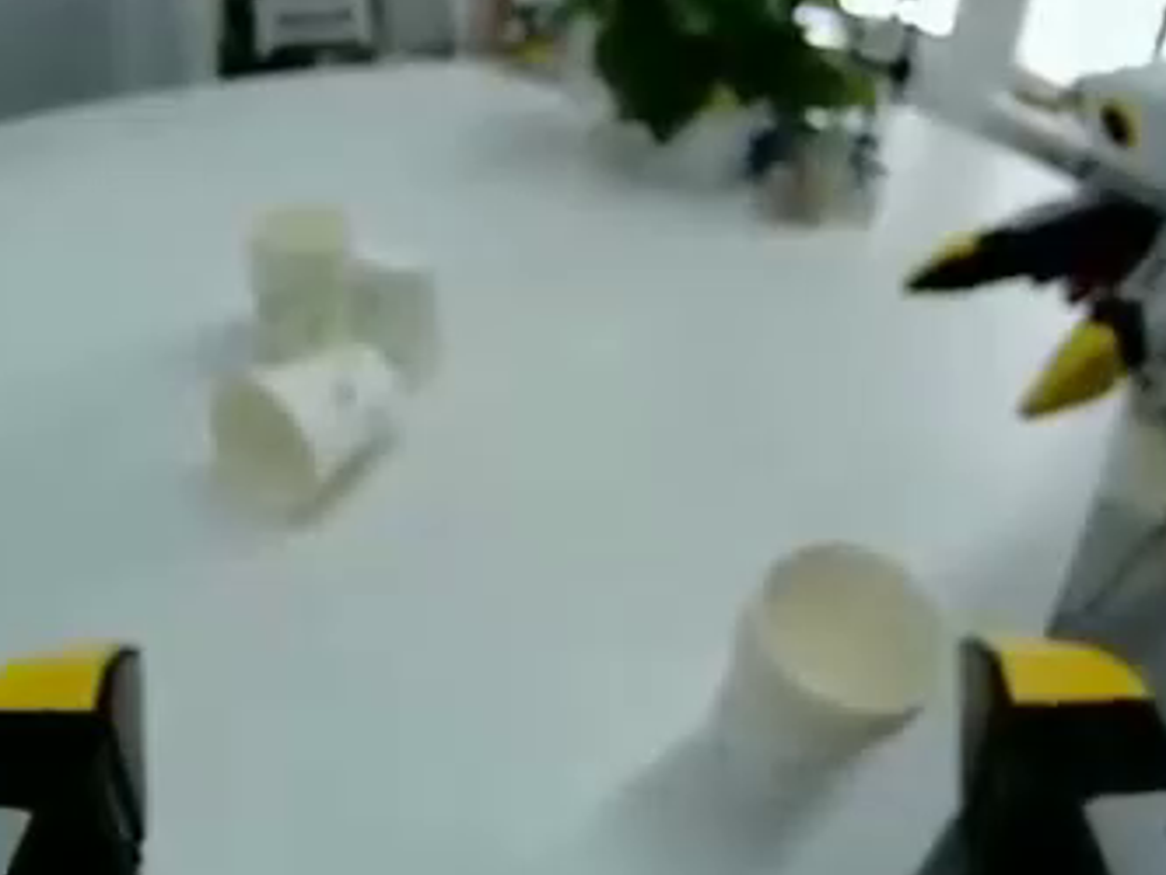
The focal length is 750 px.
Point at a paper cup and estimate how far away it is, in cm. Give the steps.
Pixel: (295, 428)
Edges: (289, 366), (325, 490)
Apparent size = √((325 − 289)² + (490 − 366)²) = 129 px
True size ≈ 6.2 cm
Distance from the camera = focal length × true size ÷ apparent size = 750 × 6.2 ÷ 129 = 36.0 cm
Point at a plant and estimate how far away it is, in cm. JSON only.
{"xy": [691, 26], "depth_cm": 70.4}
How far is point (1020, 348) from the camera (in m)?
0.631
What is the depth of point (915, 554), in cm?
37.9
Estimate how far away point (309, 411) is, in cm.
33.7
